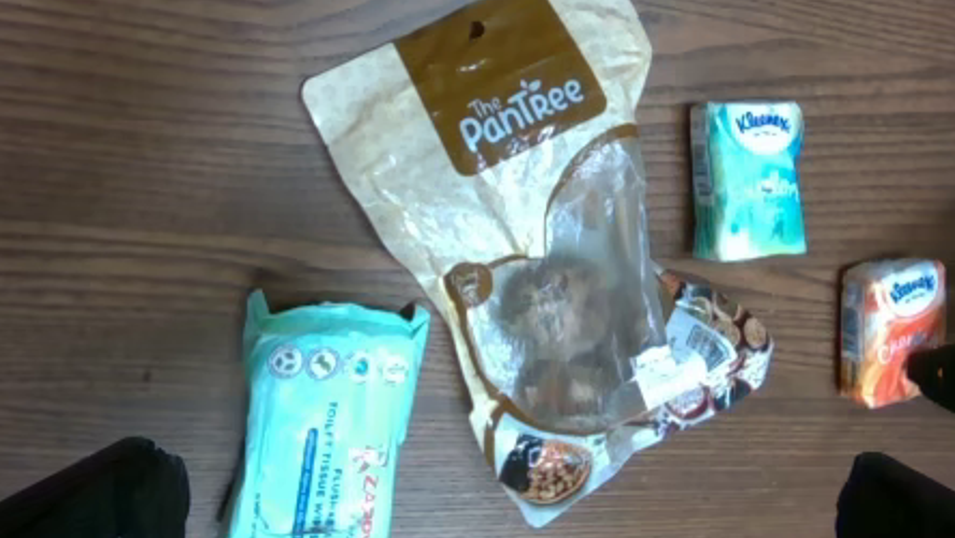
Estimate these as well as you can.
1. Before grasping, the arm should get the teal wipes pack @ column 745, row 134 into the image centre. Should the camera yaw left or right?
right
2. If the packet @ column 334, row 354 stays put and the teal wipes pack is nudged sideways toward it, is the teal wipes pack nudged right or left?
left
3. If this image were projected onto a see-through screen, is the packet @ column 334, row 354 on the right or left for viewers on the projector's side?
left
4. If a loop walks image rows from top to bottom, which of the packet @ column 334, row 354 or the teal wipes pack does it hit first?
the teal wipes pack
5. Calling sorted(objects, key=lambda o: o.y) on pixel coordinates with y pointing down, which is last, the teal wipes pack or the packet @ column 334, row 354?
the packet
